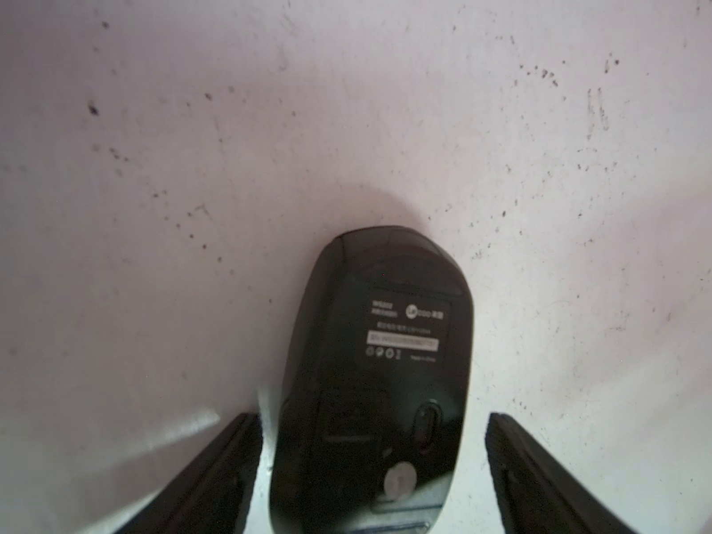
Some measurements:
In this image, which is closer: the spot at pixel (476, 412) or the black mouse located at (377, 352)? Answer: the black mouse located at (377, 352)
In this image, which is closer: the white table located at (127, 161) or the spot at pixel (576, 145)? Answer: the white table located at (127, 161)
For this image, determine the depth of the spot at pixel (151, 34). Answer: roughly 0.074 metres
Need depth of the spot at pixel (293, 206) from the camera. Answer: roughly 0.093 metres
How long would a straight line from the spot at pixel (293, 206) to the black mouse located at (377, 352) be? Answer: roughly 0.048 metres
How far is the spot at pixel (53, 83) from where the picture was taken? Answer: roughly 0.069 metres
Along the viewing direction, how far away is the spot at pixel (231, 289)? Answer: roughly 0.090 metres
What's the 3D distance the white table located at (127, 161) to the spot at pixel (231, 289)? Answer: roughly 0.039 metres
